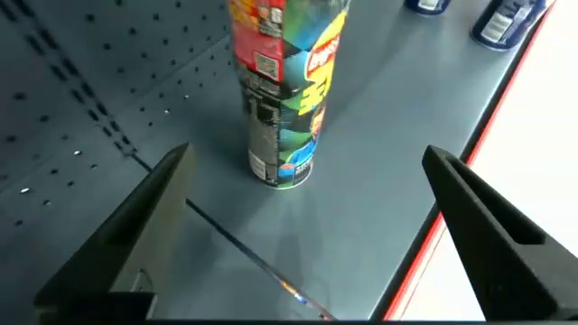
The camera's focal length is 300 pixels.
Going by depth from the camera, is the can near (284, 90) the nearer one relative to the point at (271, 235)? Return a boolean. true
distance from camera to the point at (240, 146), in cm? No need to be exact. approx. 34 centimetres
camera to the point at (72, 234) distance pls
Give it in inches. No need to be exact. approx. 11 inches
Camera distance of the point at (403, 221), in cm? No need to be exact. approx. 29 centimetres
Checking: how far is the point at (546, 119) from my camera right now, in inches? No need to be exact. approx. 15 inches
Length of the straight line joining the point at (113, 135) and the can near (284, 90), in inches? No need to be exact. approx. 9 inches
